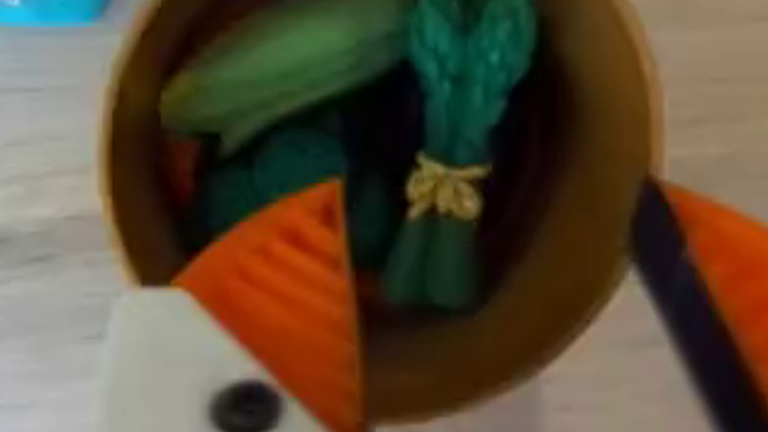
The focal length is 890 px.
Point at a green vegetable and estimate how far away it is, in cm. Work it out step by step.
Pixel: (318, 42)
Edge pixels: (283, 0), (336, 96)
Span in pixels = sqrt((336 - 283)**2 + (96 - 0)**2) = 110 px
Actual span ~ 3.2 cm
Depth = focal length * actual span / span in pixels = 890 * 3.2 / 110 = 25.9 cm
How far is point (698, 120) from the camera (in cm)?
31.5
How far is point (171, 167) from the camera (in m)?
0.275
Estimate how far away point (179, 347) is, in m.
0.123
